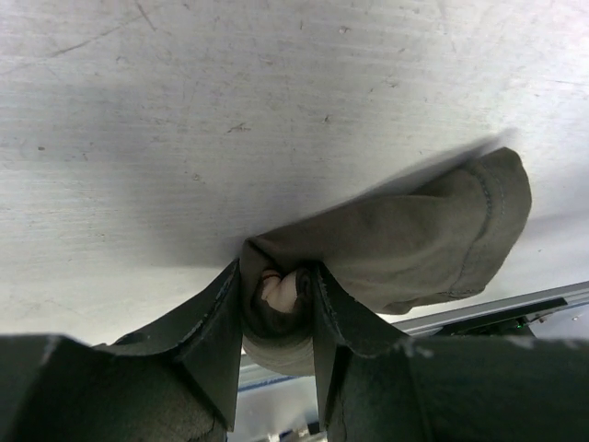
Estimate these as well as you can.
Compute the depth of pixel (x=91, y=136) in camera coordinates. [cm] 8.4 cm
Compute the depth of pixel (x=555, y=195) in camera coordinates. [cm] 18.6 cm
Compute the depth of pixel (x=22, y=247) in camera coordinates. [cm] 10.7 cm
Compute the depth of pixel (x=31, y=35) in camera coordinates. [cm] 6.5 cm
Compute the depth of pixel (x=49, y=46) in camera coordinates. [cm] 6.7 cm
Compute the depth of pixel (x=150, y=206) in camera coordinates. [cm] 10.9 cm
